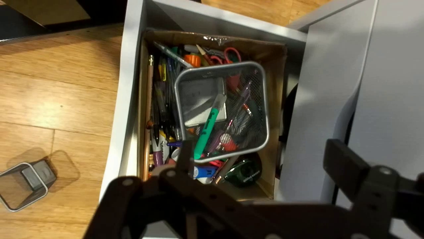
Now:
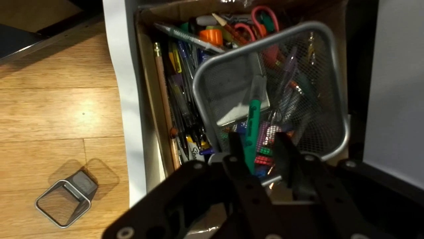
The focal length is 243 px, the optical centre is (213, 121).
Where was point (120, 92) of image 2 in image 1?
[119, 83]
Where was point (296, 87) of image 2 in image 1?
[248, 109]
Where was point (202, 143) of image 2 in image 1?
[170, 138]
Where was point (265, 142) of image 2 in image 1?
[217, 147]
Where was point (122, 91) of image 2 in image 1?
[121, 83]
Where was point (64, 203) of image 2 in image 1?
[15, 190]
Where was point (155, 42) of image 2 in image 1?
[151, 55]
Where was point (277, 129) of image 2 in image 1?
[228, 138]
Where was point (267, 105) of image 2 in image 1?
[224, 117]
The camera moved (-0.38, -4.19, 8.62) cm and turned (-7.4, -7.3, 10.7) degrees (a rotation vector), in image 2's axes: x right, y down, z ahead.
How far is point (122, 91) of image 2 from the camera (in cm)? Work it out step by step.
Same point in image 1: (121, 83)
Lens distortion: small
Corrected for the turn = (121, 83) rotated by (7.4, 7.3, -10.7) degrees = (145, 67)
Parallax in y = 67 - 91 = -24 px
Pixels from centre = 67 - 121 = -54 px
Depth = (focal length · move down - pixels from centre · move ahead) / parallax = (243 · (-4.19) - (-54) · 8.62) / (-24) = (-1018.17 - (-465.48)) / (-24) = -552.69 / (-24) = 23.0 cm
